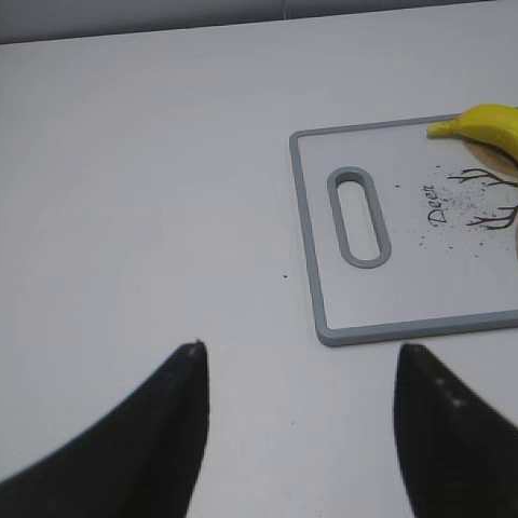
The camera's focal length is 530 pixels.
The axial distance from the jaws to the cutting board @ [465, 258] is 28 centimeters.
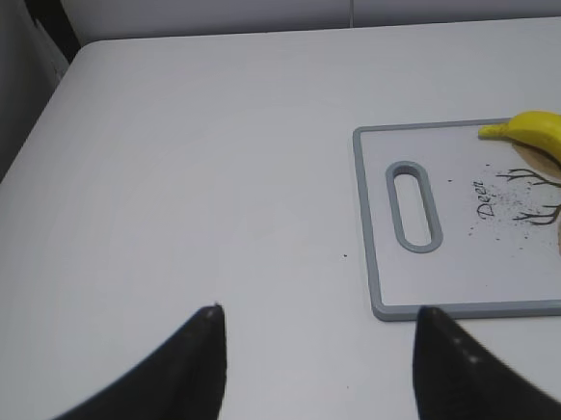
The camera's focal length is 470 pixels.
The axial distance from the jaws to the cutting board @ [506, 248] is 27 centimeters.
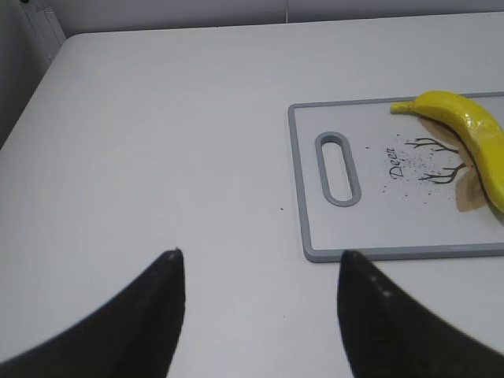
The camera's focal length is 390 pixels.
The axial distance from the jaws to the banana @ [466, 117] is 34 centimeters.
